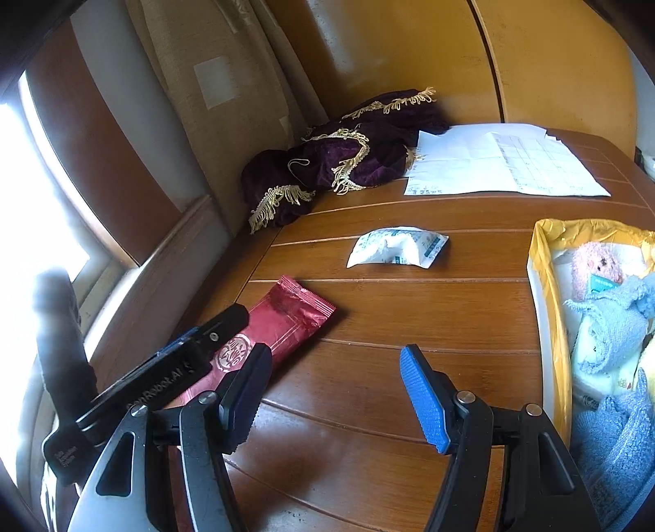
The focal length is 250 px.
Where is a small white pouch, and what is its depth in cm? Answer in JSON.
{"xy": [395, 244], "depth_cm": 20.2}
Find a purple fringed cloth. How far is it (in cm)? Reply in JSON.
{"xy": [344, 163], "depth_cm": 34.5}
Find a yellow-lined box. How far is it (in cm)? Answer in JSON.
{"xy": [548, 311], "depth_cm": 10.4}
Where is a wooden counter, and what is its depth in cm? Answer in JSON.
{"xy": [368, 311], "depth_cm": 20.7}
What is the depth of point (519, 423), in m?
0.06
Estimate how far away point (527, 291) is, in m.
0.15
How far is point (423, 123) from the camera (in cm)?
38.4
